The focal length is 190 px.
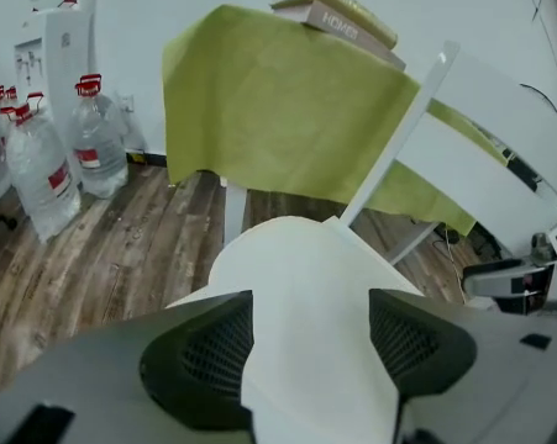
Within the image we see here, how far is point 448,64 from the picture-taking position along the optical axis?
0.152 meters

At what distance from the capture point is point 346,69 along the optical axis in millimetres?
225

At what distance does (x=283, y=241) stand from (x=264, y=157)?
0.537 ft

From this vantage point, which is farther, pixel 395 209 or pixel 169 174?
pixel 395 209

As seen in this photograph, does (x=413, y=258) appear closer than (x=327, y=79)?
No

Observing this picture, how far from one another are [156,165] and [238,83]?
3.638 ft

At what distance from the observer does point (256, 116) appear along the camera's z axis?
290 millimetres

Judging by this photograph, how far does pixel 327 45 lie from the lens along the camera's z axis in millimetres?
199

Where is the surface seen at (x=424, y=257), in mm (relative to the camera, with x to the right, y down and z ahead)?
(1019, 285, 1081)

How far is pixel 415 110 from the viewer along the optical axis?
223 millimetres

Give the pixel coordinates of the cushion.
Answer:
(315, 276)

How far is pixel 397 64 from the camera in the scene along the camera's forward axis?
253 millimetres

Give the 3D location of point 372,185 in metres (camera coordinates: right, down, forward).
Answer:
(0.189, -0.072, 0.341)

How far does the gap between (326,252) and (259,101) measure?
0.934 feet

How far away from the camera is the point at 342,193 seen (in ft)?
1.398

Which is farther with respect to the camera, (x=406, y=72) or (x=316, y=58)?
(x=406, y=72)

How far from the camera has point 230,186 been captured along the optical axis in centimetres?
43.7

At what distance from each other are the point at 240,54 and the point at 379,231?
1.253 meters
